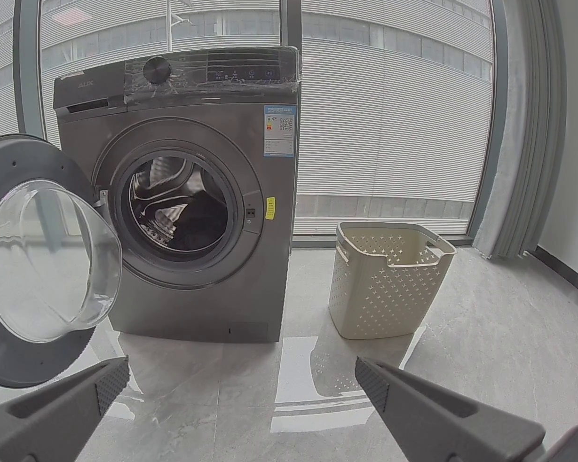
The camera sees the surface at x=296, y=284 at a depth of one hundred eleven centimetres.
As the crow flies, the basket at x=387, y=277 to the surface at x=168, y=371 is seventy-one centimetres.
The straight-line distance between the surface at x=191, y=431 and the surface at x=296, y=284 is seventy-four centimetres.
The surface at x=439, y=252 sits eighty-six centimetres from the camera.
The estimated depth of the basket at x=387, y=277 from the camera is seventy-one centimetres.
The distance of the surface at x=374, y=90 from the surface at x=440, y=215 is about ninety-five centimetres.
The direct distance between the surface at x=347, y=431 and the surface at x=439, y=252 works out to sixty-seven centimetres.
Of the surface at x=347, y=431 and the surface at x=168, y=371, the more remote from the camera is the surface at x=168, y=371.
